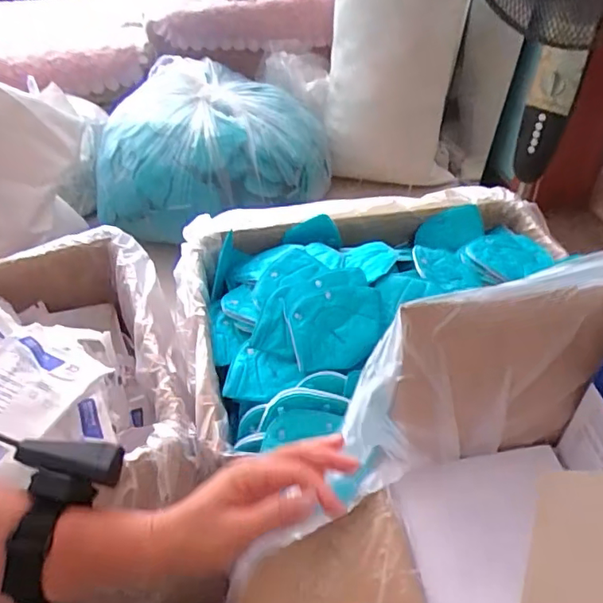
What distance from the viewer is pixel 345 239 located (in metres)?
0.94

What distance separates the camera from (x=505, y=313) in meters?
0.48

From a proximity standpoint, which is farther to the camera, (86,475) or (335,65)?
(335,65)

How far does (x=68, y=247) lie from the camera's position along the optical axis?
32.99 inches

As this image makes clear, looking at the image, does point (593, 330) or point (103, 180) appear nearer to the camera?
point (593, 330)

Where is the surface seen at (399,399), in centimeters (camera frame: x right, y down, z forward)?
(9.1, 9.1, 50.1)

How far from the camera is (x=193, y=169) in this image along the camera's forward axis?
1.56m

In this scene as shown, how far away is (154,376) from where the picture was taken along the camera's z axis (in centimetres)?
66.1

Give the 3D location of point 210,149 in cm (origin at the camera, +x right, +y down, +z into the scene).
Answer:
(-25.9, -43.1, 154.0)

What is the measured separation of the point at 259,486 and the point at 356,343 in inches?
12.44

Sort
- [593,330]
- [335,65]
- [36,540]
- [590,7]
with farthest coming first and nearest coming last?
[335,65] > [590,7] > [593,330] > [36,540]

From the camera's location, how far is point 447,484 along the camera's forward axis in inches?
23.41

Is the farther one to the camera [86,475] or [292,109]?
[292,109]

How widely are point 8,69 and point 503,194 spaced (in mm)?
1521

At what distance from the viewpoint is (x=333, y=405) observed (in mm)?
595

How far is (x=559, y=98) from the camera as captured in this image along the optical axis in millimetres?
966

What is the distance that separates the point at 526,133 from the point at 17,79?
1.51 metres

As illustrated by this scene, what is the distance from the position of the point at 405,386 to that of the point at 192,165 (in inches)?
48.05

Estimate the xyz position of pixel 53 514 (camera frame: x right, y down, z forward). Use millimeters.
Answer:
(-167, 144, 366)

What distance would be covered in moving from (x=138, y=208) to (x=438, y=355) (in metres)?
1.29

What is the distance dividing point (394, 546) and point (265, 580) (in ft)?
0.51

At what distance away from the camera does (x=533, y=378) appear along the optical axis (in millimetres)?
522

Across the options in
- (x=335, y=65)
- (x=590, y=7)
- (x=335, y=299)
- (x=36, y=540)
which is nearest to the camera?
(x=36, y=540)
